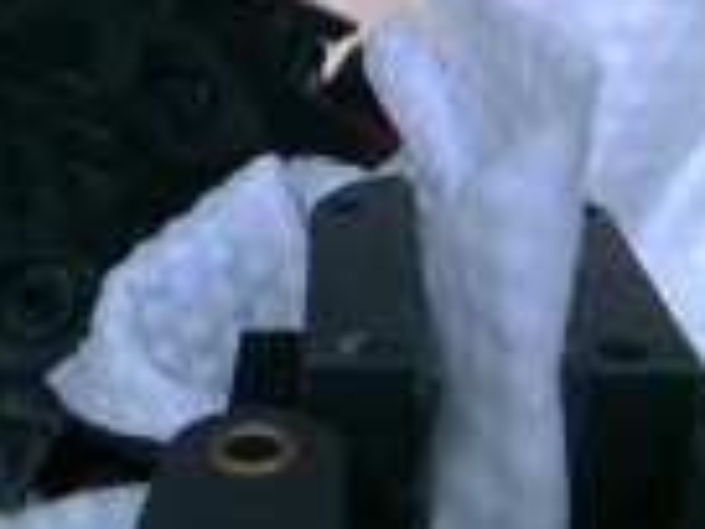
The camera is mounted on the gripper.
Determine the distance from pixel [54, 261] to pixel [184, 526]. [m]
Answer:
~0.042 m
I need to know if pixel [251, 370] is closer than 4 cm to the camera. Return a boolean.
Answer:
false
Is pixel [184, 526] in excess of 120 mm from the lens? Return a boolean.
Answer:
false
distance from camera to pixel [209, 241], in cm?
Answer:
~9.9 cm
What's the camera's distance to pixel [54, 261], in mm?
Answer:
~99 mm
